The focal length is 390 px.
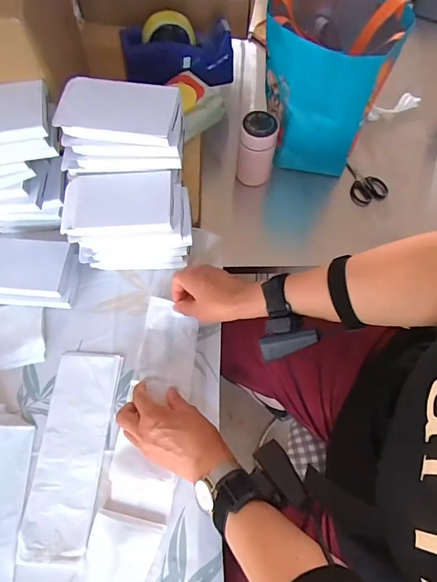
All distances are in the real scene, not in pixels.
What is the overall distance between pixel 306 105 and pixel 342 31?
0.20 m

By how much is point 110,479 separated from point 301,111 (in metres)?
0.63

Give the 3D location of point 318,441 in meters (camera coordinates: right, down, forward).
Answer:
(0.149, 0.225, 0.584)

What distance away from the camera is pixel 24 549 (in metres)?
0.47

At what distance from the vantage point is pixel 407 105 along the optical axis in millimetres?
855

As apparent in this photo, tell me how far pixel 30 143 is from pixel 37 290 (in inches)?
8.03

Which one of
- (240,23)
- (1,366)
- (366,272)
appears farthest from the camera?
(240,23)

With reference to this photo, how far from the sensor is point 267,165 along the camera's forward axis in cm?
71.3

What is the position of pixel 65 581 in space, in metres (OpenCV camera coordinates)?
(-0.182, 0.344, 0.463)

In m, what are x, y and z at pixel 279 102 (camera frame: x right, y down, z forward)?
(0.106, -0.329, 0.679)

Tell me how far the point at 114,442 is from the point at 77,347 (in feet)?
0.48

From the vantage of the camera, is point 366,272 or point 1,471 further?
point 1,471

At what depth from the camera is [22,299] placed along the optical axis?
588 millimetres

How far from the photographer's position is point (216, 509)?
0.39 metres

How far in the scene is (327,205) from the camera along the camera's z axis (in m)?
0.80

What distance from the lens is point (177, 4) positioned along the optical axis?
83.5cm

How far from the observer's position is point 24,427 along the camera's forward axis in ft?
1.71

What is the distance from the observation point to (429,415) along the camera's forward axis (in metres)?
0.28

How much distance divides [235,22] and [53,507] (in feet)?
3.21

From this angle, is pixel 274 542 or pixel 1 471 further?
pixel 1 471

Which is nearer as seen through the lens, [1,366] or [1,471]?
[1,471]

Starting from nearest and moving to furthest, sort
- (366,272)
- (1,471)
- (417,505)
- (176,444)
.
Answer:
(417,505) → (366,272) → (176,444) → (1,471)

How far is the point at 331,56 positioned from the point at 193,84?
0.856 feet
